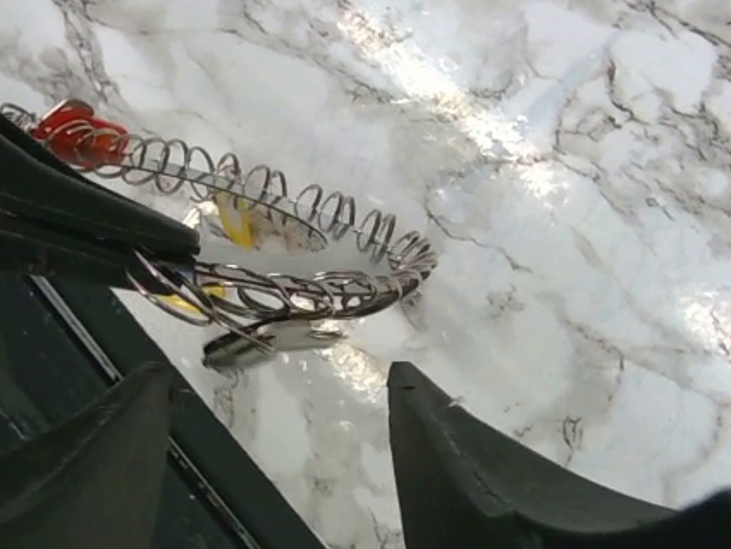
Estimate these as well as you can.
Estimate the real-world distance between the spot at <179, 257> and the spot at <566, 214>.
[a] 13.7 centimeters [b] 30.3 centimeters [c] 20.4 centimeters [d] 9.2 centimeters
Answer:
[c]
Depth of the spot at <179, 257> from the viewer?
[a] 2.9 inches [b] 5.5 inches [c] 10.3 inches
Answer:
[b]
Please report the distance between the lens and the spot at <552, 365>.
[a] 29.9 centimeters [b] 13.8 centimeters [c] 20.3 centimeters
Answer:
[a]
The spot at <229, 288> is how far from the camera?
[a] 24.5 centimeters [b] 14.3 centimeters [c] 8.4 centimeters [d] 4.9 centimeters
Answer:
[b]
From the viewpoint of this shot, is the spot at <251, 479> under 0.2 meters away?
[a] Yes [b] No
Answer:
[b]
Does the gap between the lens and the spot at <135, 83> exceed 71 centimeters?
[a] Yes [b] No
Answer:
[b]
